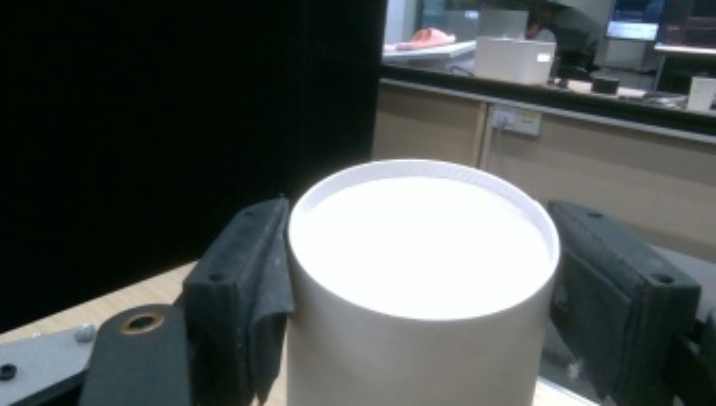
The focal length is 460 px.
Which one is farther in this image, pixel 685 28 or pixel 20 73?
pixel 685 28

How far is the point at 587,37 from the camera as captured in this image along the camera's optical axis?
3246 millimetres

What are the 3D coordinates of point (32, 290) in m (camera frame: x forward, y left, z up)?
(1.127, 0.777, -0.209)

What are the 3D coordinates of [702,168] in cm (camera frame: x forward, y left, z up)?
(116.9, -90.0, 8.9)

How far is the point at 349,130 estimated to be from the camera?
134.1 centimetres

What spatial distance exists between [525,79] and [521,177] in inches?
12.51

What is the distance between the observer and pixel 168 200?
1286 millimetres

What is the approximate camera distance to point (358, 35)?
1.25 metres

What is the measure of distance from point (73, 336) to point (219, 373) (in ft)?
0.38

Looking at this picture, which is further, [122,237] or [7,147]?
[122,237]

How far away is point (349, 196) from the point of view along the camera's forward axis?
0.305 ft

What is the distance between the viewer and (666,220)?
49.53 inches

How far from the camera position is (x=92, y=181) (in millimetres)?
1151

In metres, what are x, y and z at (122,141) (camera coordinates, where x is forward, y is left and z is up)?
(1.176, 0.591, 0.155)

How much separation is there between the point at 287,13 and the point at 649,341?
1188 millimetres

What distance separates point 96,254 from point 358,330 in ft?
4.32

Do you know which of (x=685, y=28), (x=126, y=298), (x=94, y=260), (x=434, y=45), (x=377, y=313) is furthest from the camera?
(x=434, y=45)

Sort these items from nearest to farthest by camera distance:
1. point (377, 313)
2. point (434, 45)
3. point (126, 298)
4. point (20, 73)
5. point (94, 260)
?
point (377, 313), point (126, 298), point (20, 73), point (94, 260), point (434, 45)

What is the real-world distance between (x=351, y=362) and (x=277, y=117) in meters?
1.28

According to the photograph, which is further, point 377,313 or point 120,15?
point 120,15

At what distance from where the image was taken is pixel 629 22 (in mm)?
2985

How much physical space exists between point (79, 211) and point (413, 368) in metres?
1.28

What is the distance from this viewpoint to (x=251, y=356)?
0.07 metres
